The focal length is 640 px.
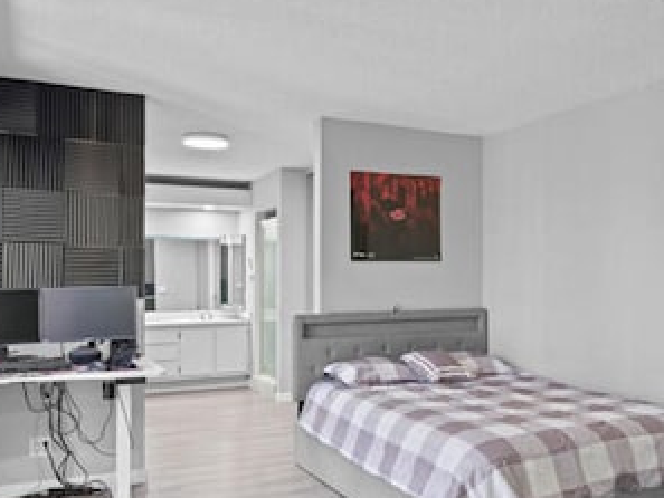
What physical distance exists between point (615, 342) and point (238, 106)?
9.89ft

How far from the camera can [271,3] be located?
2914 mm

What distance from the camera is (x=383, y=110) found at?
183 inches

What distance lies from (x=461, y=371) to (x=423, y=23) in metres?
2.46

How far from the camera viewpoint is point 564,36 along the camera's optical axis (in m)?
3.27

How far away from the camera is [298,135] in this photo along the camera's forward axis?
5421 millimetres

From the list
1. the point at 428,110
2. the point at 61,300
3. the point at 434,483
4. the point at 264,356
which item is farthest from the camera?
the point at 264,356

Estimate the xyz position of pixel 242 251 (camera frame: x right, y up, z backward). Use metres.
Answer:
(-1.11, -0.04, -8.17)

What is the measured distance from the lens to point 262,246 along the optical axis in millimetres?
7797

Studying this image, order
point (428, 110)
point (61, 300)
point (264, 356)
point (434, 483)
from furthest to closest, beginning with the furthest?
point (264, 356) > point (428, 110) > point (61, 300) > point (434, 483)

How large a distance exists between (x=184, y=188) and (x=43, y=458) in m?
4.22

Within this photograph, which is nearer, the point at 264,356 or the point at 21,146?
the point at 21,146

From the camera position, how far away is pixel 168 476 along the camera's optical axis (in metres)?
4.34

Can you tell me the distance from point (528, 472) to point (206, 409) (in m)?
4.34

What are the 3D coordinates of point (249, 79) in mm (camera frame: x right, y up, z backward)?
(-492, 1019, -3973)

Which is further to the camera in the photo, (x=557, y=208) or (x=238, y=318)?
(x=238, y=318)

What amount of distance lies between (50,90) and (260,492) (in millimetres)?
2845

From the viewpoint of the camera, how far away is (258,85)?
4102 mm

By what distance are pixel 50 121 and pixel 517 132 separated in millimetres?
3367

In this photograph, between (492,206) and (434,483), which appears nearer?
(434,483)

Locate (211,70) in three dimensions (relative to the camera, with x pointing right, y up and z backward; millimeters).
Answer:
(-691, 1029, -3822)

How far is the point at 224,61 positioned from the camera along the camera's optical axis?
3.67m

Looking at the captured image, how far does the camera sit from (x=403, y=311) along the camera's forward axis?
5016 mm
